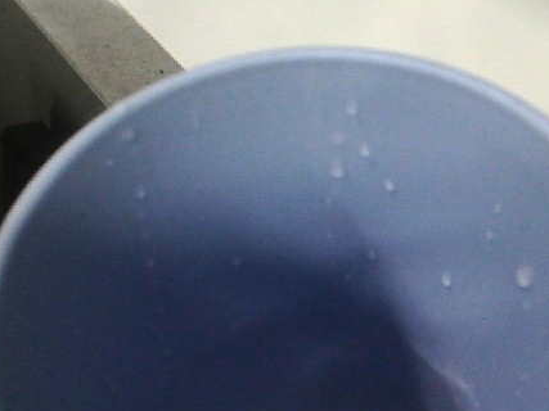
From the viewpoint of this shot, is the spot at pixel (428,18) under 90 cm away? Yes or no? Yes.
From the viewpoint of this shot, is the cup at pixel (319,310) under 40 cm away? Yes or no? Yes.
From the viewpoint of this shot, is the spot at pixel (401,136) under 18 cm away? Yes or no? Yes.
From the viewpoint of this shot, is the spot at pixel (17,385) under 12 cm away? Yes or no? Yes.
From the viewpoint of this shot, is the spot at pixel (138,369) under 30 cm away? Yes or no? Yes.
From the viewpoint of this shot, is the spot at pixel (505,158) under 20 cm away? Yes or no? Yes.
